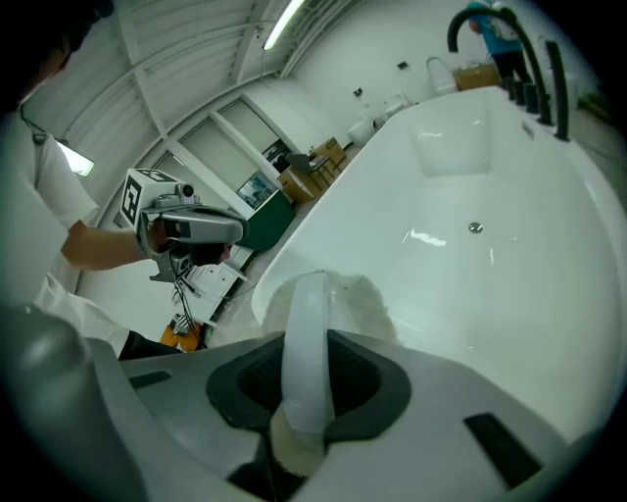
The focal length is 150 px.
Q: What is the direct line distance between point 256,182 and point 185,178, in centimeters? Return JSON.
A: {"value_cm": 129.4}
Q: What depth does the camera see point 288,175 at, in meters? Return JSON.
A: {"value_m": 2.222}
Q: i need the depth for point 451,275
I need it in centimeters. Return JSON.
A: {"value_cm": 44.3}
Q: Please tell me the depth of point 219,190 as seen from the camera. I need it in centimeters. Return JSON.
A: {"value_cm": 217.0}
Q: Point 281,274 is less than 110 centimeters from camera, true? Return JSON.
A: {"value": true}
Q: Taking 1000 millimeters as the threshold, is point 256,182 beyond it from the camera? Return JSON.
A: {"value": true}
